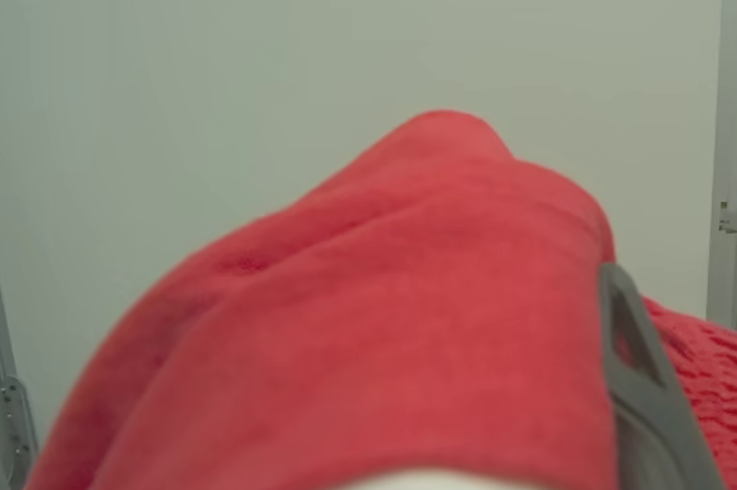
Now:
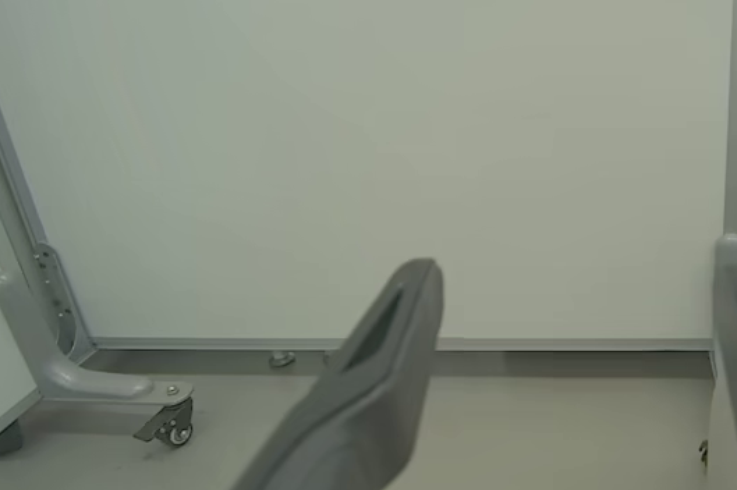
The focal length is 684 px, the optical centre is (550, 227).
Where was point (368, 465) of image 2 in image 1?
on the gripper
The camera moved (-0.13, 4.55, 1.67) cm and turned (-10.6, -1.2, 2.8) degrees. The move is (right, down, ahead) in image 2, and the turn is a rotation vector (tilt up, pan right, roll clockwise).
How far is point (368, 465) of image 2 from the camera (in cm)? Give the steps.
Match in image 1: it moves with the camera, so can't triangulate
Depth by eye ~ 8.3 cm
